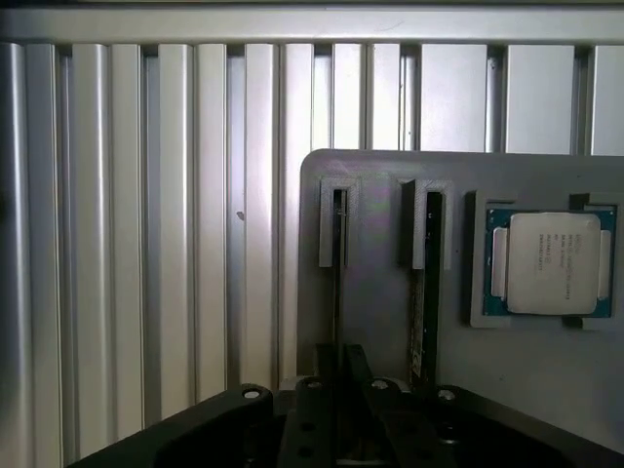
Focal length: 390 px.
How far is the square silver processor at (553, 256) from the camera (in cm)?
16.1
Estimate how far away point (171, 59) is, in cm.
17.8
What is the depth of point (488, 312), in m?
0.161
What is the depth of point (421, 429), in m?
0.082
